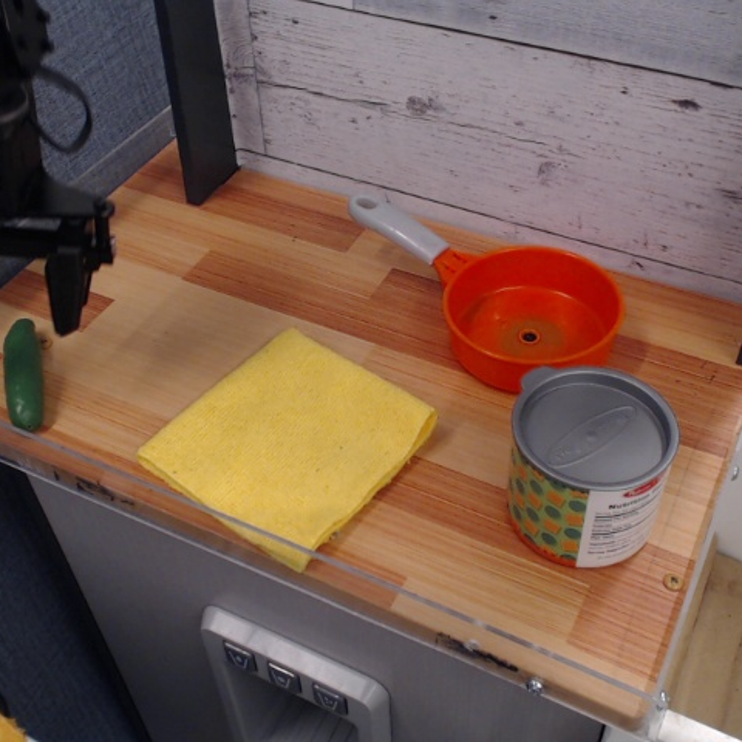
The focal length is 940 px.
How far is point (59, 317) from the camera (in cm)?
43.2
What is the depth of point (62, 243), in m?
0.410
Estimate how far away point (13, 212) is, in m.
0.396
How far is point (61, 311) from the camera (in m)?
0.430
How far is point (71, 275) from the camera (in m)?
0.416
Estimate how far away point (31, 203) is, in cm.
40.4
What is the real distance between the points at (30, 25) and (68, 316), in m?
0.129
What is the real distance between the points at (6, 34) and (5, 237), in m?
0.090
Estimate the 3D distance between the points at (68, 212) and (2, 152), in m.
0.037
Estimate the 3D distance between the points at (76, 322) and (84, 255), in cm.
3.6
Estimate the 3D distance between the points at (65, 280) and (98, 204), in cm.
3.7
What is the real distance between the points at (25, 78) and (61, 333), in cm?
12.1
